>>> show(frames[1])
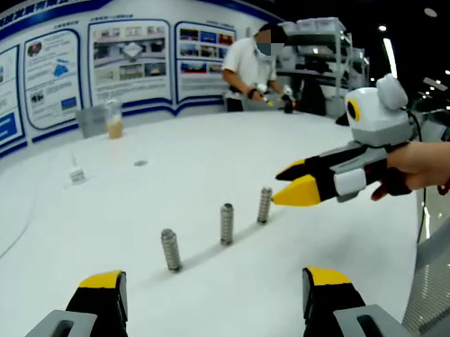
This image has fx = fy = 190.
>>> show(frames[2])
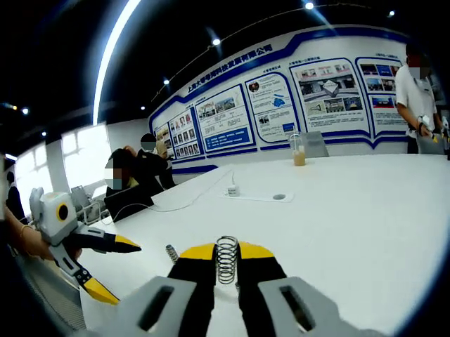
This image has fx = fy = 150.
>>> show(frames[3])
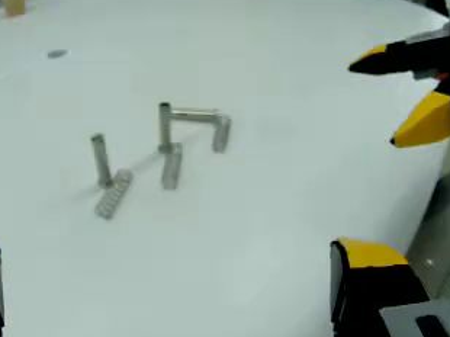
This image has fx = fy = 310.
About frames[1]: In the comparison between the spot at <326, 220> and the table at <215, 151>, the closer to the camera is the spot at <326, 220>.
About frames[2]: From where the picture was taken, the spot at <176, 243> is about 31 centimeters away.
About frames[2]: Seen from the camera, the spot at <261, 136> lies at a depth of 225 centimeters.
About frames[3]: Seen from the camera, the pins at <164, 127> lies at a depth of 30 centimeters.
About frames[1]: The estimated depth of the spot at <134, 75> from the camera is 178 centimeters.
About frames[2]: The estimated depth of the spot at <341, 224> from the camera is 23 centimeters.
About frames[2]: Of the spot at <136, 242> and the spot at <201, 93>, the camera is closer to the spot at <136, 242>.
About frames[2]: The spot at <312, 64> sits 135 centimeters from the camera.
